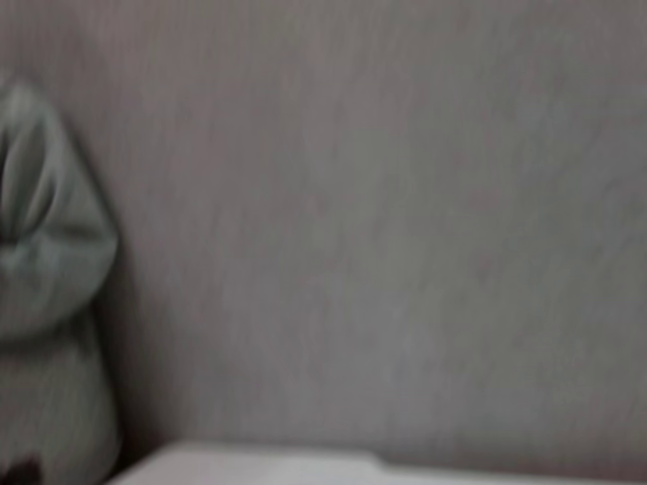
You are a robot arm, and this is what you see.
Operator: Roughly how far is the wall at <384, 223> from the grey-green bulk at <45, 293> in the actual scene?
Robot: They're about 38.3 centimeters apart.
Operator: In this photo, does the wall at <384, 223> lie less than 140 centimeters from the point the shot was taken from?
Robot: Yes.
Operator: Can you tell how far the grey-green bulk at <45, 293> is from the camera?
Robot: I'd say 68.2 centimeters.
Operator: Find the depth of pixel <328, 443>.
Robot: Its depth is about 70.9 centimeters.
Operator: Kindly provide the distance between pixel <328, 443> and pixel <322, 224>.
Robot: ~26.0 centimeters
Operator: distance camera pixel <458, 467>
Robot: It's 63.7 centimeters away.
